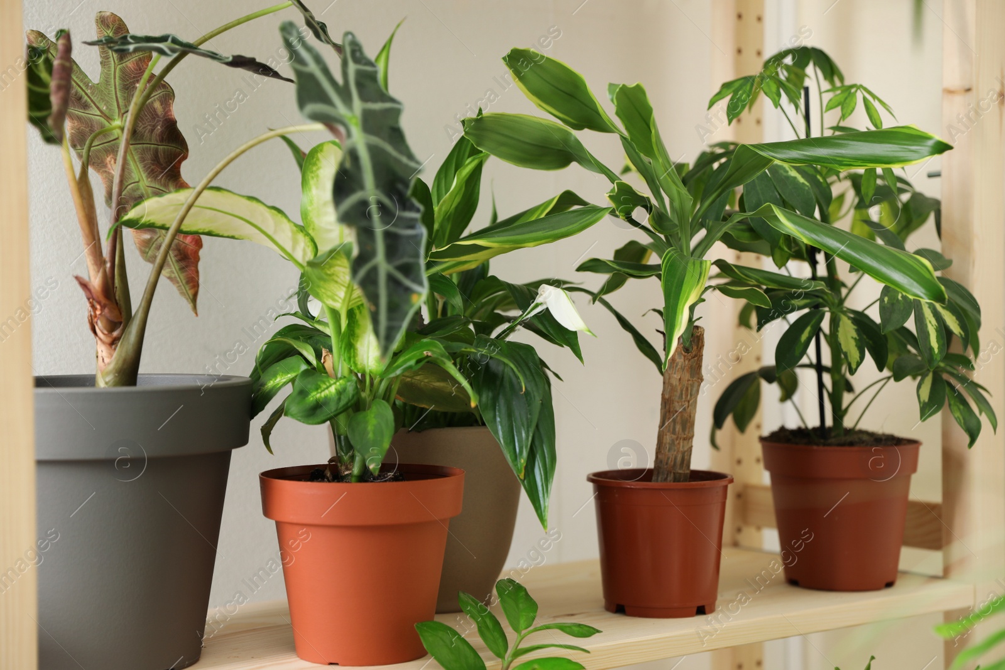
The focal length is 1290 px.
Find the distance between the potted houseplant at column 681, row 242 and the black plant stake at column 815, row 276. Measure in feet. 0.7 ft.
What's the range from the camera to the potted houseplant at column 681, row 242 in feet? 3.7 ft.
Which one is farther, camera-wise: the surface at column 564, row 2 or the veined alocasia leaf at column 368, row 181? The surface at column 564, row 2.
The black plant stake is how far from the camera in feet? 4.2 ft.
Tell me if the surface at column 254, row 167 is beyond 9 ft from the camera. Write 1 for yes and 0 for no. 0
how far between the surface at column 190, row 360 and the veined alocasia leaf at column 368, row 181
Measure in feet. 1.8 ft.
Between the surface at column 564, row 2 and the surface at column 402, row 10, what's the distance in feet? 0.7 ft.
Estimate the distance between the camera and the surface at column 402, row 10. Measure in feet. 4.6 ft.
